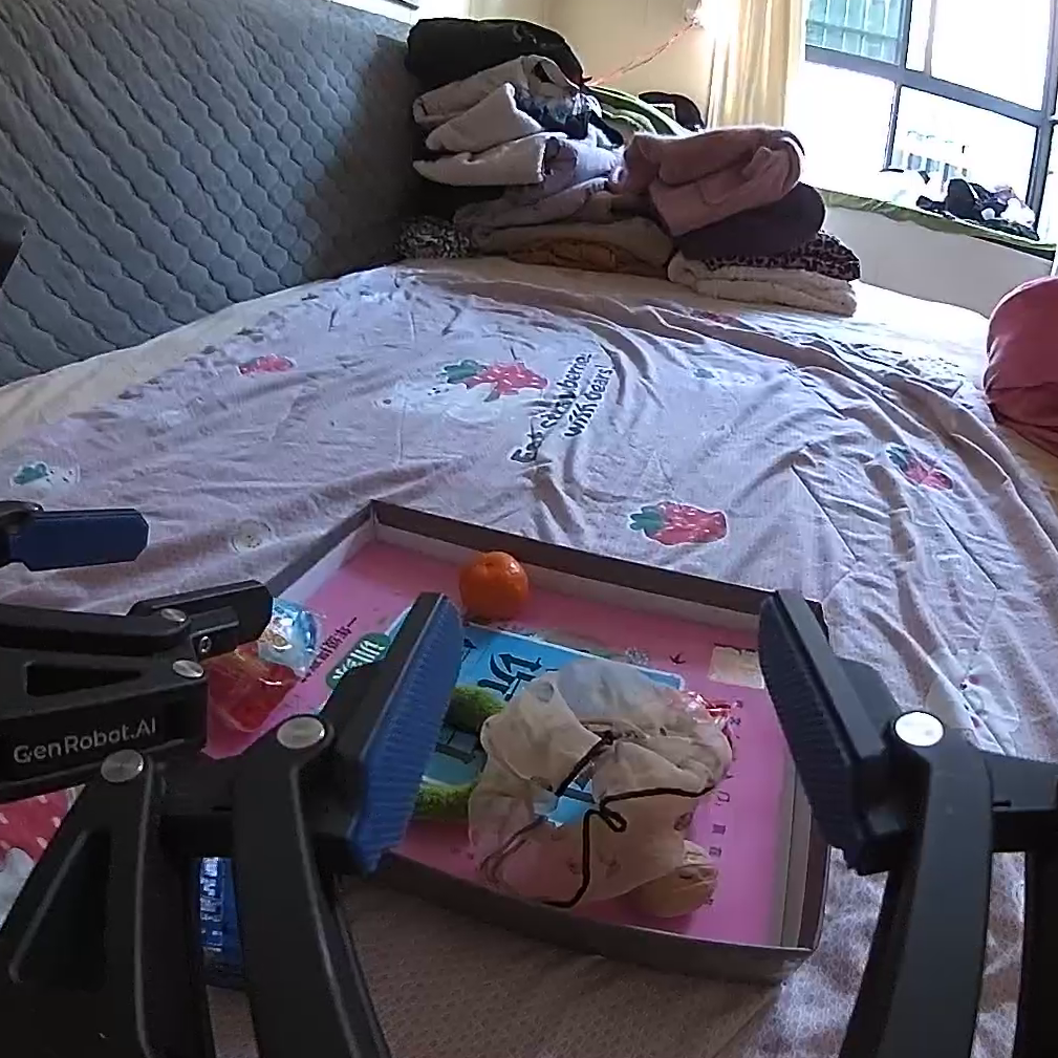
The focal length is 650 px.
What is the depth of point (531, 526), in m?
0.465
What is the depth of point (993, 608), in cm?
40.6
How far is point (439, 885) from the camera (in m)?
0.187
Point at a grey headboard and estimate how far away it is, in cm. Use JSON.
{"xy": [192, 143], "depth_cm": 75.7}
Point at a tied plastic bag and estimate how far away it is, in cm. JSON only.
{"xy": [647, 749], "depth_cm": 20.0}
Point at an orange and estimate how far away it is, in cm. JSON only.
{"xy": [495, 583], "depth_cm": 35.7}
